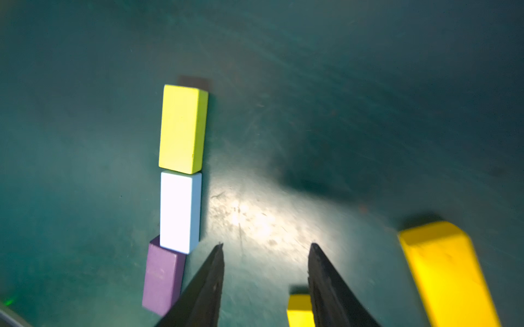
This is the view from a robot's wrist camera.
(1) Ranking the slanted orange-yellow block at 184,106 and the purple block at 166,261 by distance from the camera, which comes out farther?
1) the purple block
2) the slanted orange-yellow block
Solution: 1
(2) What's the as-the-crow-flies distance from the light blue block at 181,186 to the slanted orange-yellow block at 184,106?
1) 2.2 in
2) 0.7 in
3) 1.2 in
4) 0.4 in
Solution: 1
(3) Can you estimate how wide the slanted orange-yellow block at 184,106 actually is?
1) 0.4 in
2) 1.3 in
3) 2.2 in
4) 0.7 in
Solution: 2
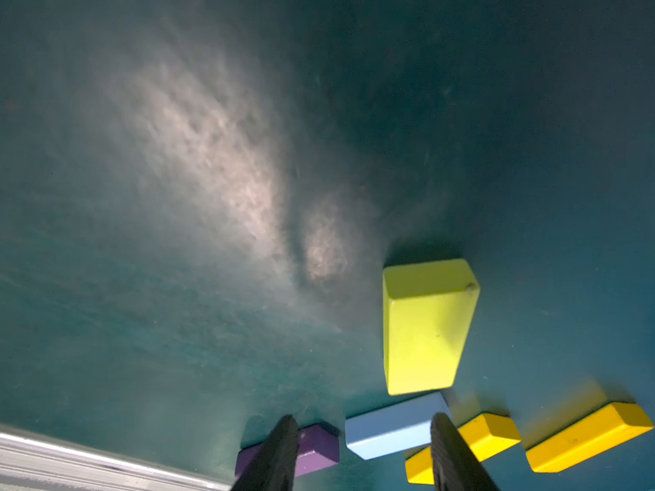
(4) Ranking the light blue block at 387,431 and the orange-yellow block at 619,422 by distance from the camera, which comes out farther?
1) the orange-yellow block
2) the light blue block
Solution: 1
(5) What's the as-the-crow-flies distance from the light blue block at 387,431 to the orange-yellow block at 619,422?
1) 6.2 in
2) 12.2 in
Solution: 1
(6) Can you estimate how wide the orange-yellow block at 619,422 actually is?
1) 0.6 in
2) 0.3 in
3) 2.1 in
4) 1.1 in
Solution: 4
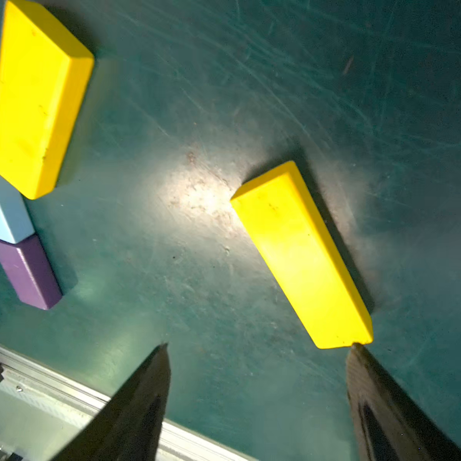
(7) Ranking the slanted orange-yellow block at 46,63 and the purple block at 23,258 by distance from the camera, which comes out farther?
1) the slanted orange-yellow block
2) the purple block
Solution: 2
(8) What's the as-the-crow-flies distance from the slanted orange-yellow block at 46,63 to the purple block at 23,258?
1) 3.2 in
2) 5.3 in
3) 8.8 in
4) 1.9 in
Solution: 2
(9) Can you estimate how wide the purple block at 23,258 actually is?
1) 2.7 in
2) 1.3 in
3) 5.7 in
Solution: 2
